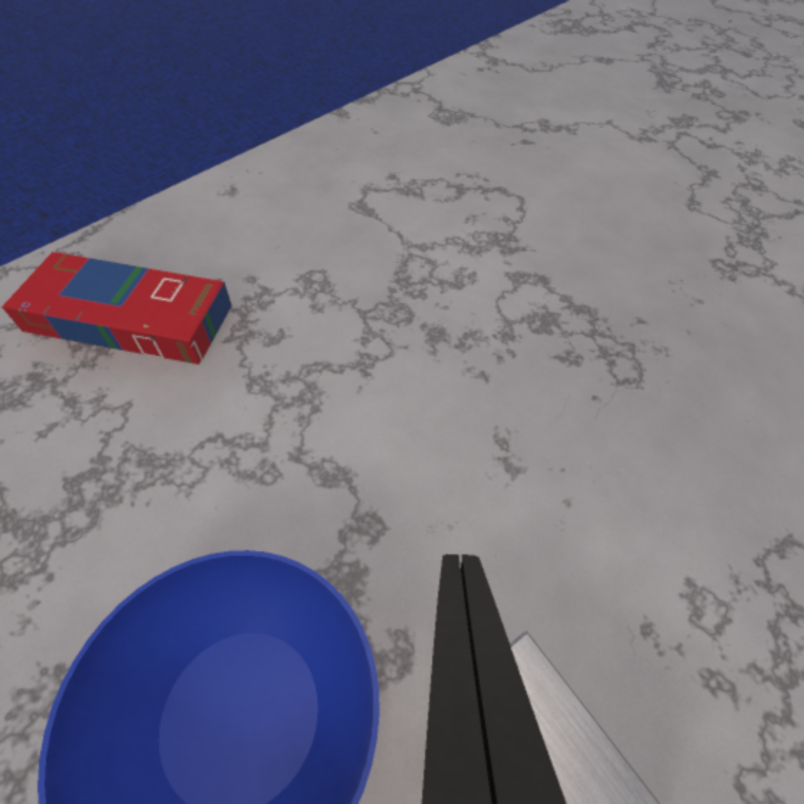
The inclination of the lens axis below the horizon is 55 degrees.
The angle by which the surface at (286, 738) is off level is 0 degrees.
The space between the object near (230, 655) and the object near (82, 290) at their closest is 0.105 meters.
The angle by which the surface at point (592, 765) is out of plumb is 90 degrees.
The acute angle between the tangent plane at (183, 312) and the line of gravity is 90 degrees.
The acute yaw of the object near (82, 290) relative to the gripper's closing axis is 9 degrees.
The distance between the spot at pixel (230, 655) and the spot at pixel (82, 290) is 0.178 meters.
